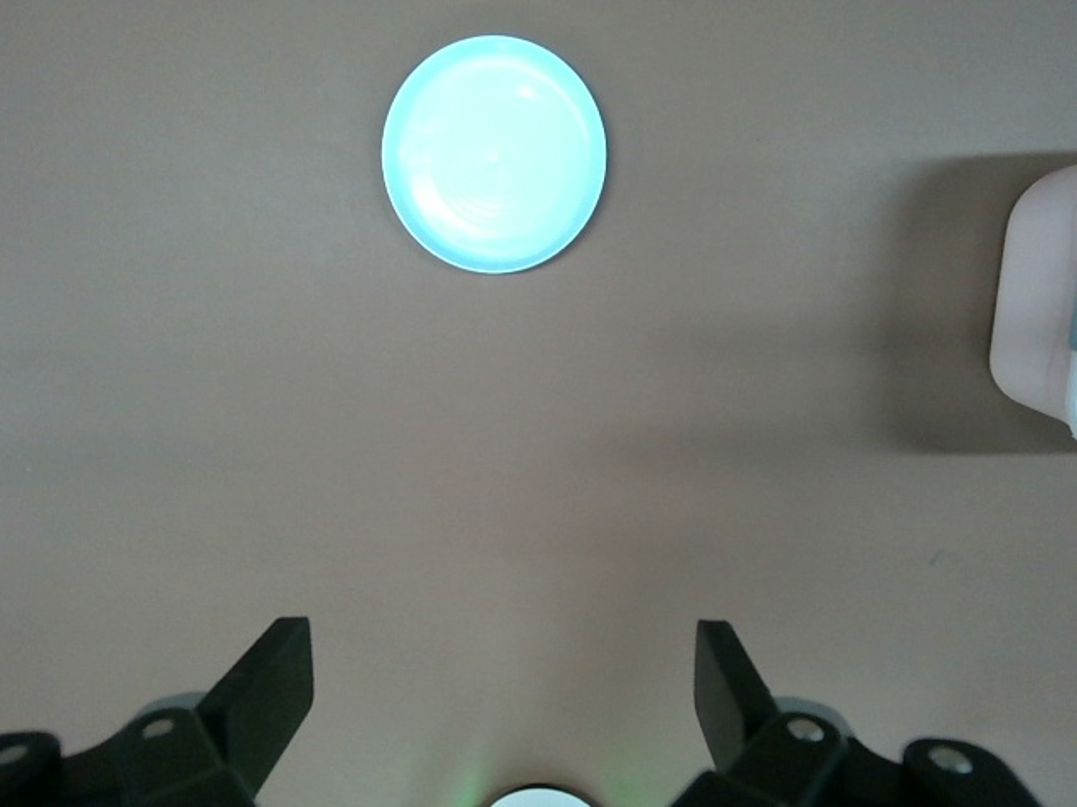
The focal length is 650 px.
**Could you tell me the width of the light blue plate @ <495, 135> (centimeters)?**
18.4 centimeters.

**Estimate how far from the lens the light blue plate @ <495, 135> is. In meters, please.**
0.540 meters.

